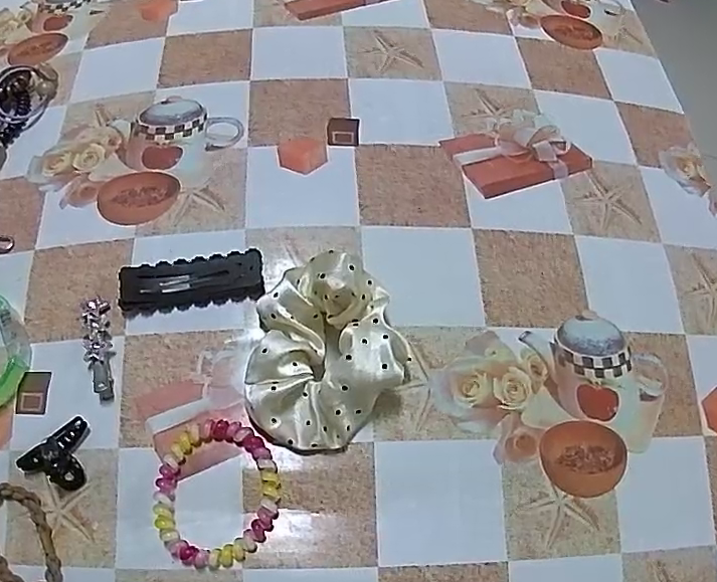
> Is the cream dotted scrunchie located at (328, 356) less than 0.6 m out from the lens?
Yes.
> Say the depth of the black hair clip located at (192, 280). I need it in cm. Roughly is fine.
34 cm.
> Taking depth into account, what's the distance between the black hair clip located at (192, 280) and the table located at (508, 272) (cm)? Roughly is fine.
About 18 cm apart.
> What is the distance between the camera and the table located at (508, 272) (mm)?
It's roughly 357 mm from the lens.
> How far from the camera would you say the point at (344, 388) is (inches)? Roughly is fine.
11 in, roughly.
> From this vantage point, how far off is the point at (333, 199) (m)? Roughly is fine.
Depth: 0.37 m.
